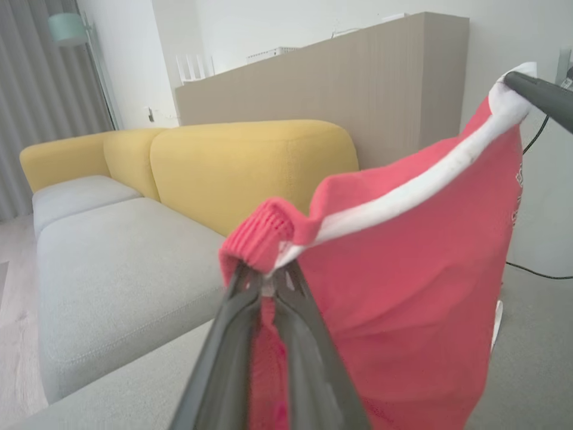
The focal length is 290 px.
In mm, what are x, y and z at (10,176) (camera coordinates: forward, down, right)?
(2713, -401, -2809)

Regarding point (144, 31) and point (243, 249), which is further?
point (144, 31)

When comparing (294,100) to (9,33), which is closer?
(294,100)

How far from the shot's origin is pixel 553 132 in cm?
75.6

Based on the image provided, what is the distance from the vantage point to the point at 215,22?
167.7 centimetres

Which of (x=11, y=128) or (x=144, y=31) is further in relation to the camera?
(x=11, y=128)

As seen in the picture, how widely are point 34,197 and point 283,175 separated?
224.7cm

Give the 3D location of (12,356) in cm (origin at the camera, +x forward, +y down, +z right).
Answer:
(95.8, 53.0, -102.3)

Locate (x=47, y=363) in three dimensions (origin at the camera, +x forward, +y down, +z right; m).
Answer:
(0.526, 0.299, -0.481)

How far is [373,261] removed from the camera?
13.6 centimetres

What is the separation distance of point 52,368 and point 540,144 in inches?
49.18

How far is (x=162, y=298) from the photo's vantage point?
65.3 cm

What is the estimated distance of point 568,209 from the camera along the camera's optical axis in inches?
30.64

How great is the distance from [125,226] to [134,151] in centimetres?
78.5

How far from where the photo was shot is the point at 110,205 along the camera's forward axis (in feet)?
4.62

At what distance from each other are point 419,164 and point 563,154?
887 millimetres

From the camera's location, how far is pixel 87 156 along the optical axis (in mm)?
2380

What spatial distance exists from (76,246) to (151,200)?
557 mm

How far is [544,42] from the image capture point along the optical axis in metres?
0.71

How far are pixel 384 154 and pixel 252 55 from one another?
1028 mm

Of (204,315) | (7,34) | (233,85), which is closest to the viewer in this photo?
(204,315)

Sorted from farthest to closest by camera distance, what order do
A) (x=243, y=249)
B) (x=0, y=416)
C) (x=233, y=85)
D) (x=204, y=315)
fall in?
(x=233, y=85) → (x=0, y=416) → (x=204, y=315) → (x=243, y=249)

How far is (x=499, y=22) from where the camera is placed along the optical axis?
0.77 m
